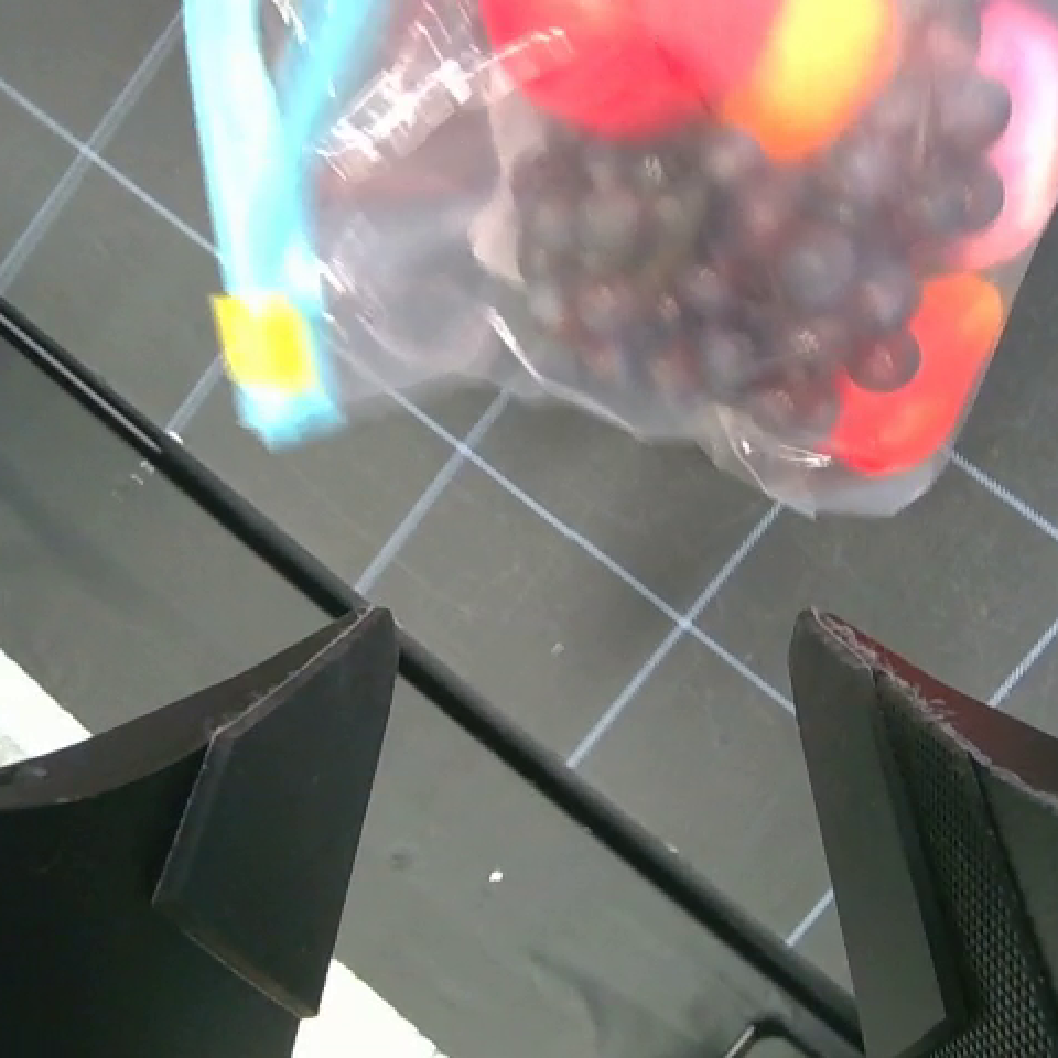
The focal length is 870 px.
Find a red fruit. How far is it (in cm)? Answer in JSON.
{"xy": [893, 430], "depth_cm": 27.0}
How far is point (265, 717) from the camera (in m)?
0.09
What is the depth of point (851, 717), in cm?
11.4
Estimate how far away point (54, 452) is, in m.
0.36
